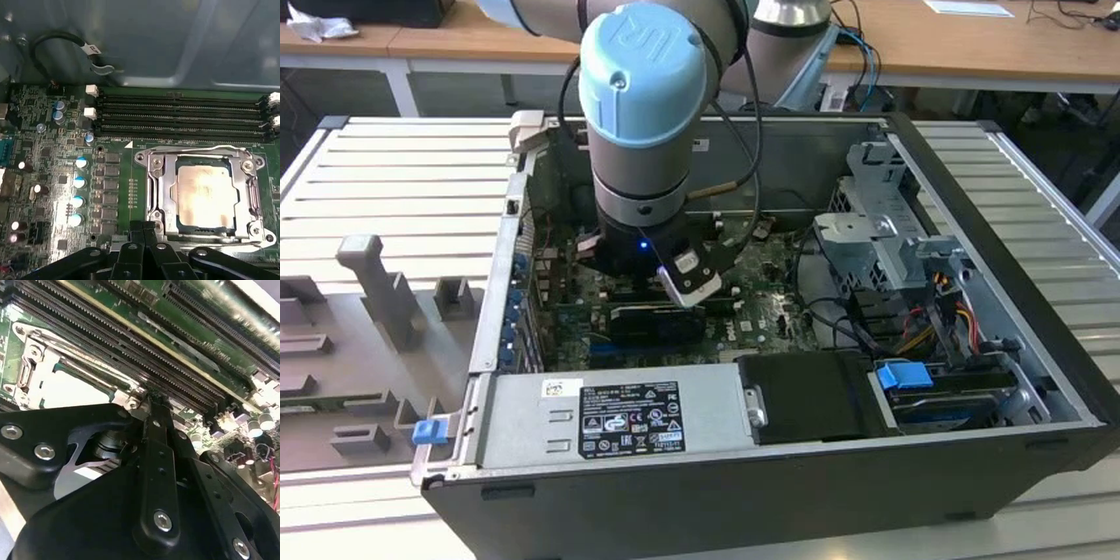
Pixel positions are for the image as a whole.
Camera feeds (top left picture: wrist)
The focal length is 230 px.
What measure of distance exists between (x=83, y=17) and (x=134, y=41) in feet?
0.120

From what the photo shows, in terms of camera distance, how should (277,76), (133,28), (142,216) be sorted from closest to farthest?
(133,28), (142,216), (277,76)

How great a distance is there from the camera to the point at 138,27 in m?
0.146

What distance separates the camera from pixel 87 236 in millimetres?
161

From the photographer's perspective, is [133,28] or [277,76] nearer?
[133,28]

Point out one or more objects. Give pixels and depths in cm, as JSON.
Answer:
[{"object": "dull silver windowed cpu cover", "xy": [161, 187], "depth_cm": 17.0}]

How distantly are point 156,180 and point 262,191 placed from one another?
0.082 meters

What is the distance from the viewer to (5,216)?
6.21 inches

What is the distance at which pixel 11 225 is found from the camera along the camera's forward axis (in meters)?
0.159

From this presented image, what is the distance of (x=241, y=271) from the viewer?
0.092 meters

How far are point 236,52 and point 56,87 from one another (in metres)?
0.138

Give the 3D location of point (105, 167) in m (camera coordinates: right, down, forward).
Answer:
(-0.025, 0.020, 0.171)

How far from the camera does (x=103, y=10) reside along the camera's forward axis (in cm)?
13.4

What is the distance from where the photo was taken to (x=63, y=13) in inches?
5.28

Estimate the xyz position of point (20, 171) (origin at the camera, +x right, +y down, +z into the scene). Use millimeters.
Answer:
(-92, 24, 172)

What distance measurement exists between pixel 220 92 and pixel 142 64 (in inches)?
2.88

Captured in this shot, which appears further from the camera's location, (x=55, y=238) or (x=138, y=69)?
(x=138, y=69)

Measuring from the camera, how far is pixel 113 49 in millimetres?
166
